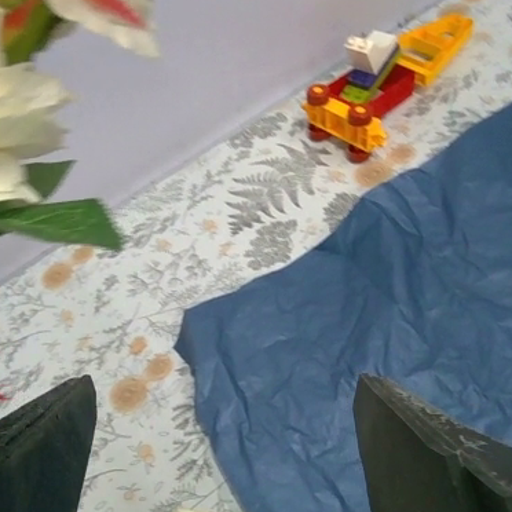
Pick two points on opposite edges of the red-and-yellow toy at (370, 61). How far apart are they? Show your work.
Physical span ~ 9.7 cm
Edges: (347, 43), (410, 94)
Span in the image = sqrt((410 - 347)**2 + (94 - 43)**2) = 81 px
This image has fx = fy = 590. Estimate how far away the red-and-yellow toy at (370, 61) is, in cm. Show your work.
Distance from the camera = focal length * physical span / span in the image = 590 * 9.7 / 81 = 70.7 cm
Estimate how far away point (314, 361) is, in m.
0.551
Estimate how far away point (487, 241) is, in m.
0.572
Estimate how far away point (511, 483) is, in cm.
7.9
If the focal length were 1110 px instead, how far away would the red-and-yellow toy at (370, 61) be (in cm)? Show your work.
Distance from the camera = focal length * physical span / span in the image = 1110 * 9.7 / 81 = 132.9 cm
